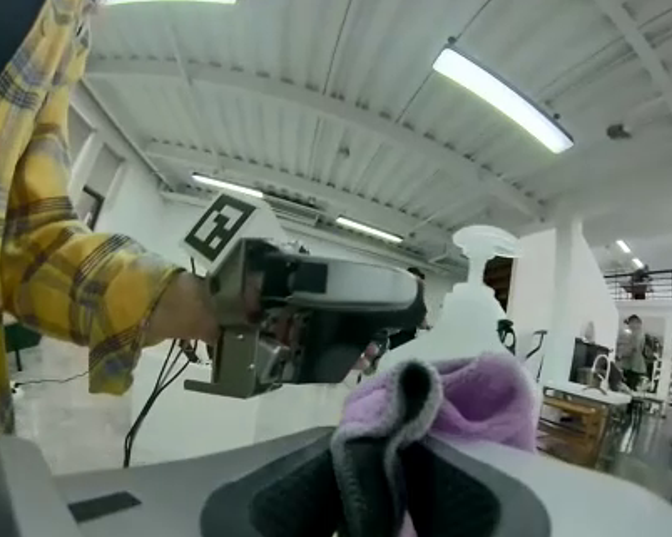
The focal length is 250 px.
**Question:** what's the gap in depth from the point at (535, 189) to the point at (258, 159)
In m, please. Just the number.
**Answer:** 1.19

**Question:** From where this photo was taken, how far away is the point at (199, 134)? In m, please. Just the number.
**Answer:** 3.17

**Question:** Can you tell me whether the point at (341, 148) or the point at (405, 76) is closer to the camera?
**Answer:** point at (405, 76)

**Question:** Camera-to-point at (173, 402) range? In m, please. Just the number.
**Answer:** 1.21

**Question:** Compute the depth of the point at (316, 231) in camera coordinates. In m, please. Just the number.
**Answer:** 4.92

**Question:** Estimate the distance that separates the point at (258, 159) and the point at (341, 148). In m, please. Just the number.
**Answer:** 1.34

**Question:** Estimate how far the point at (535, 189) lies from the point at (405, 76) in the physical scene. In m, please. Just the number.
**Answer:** 1.94

